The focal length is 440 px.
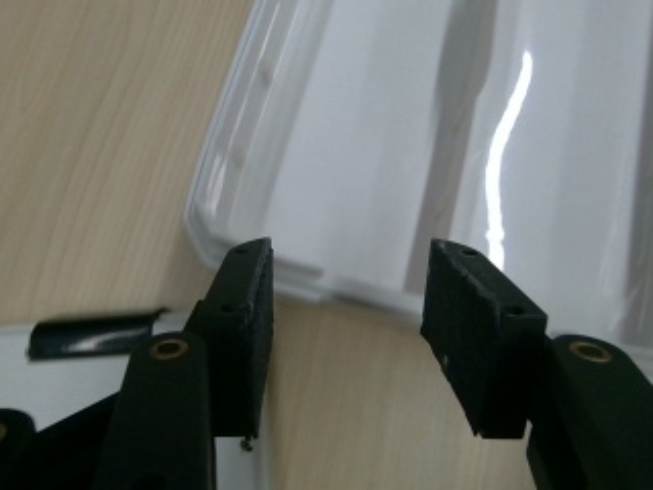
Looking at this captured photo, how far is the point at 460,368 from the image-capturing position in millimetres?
87

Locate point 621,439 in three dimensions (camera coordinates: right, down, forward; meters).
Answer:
(0.035, 0.023, 0.053)

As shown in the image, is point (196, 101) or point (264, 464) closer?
point (264, 464)

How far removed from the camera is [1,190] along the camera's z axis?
0.942 feet

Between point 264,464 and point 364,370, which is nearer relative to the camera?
point 264,464

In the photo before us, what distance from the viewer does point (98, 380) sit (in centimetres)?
23.2

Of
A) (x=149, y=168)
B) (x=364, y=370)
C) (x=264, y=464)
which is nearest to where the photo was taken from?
(x=264, y=464)

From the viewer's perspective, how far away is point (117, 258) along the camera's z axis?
277mm

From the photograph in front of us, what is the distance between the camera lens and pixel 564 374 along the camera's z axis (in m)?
0.066

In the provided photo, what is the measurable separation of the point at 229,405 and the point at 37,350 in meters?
0.214

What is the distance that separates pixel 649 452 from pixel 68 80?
367mm

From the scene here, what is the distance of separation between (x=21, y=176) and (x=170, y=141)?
0.102 metres

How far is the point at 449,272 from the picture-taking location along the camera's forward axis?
95 mm

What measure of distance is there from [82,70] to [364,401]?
0.297 m

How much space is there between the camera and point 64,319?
0.796 feet

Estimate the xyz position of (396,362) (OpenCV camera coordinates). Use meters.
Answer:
(0.042, 0.070, 0.265)

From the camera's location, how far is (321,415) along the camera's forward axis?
257 millimetres
